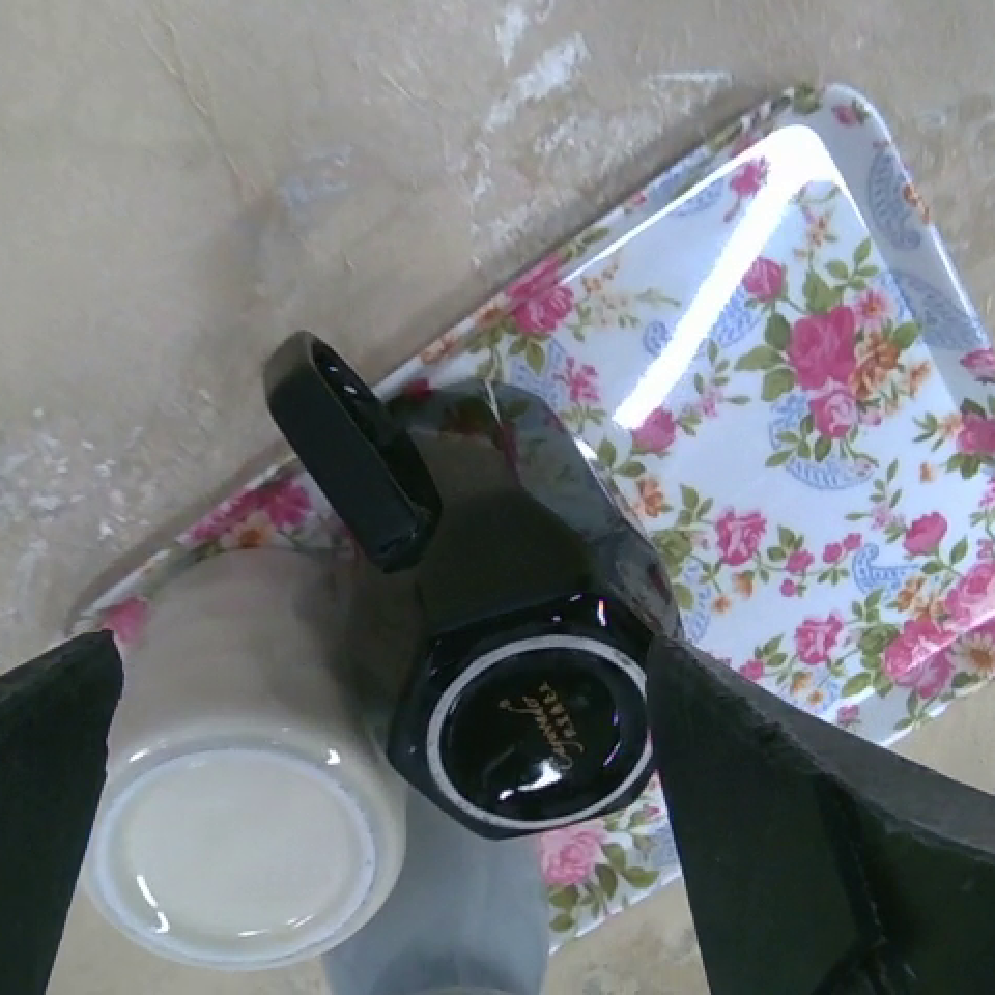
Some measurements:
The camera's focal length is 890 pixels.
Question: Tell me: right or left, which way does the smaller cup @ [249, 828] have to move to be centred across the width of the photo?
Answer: right

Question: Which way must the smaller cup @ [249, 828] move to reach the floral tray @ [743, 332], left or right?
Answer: right

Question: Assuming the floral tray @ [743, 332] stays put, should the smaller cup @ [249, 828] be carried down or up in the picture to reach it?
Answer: up

